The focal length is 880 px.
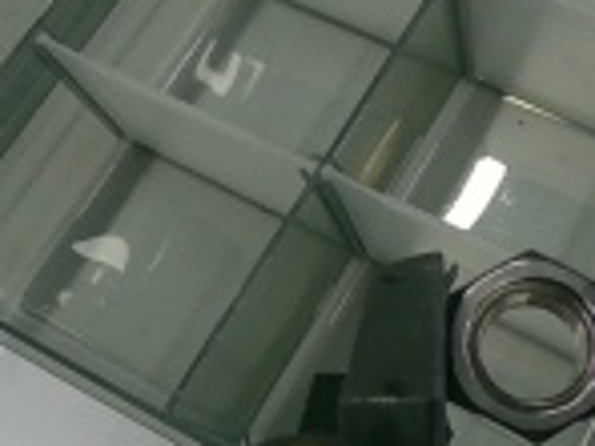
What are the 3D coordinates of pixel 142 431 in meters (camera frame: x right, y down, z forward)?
(-0.031, 0.044, 0.188)

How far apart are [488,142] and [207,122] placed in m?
0.064

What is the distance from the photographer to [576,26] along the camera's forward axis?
15.6cm

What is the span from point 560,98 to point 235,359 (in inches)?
3.47

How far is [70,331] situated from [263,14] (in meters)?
0.086

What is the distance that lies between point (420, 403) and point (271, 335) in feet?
0.328

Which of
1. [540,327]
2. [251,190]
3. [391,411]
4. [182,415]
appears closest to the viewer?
[391,411]

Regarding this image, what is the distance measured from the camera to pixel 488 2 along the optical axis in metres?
0.166

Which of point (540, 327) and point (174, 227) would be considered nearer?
point (540, 327)

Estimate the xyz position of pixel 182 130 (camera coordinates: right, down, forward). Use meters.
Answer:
(-0.021, -0.018, 0.177)

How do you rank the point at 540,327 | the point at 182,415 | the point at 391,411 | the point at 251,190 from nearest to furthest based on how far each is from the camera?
the point at 391,411, the point at 182,415, the point at 540,327, the point at 251,190

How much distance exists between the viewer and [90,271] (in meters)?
0.203

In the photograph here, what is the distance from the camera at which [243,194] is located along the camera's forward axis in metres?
0.198

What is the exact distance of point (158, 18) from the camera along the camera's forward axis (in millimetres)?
223

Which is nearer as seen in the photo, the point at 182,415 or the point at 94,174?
the point at 182,415

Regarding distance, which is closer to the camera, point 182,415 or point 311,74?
point 182,415

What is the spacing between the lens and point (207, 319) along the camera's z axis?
192 mm

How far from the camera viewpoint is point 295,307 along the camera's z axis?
17.2 cm

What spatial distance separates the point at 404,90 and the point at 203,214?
57 mm

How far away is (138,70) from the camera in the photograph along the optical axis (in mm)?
218

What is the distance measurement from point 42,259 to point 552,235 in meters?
0.113

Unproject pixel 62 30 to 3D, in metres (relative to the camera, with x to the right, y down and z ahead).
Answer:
(-0.045, -0.037, 0.184)

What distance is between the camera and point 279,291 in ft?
0.529
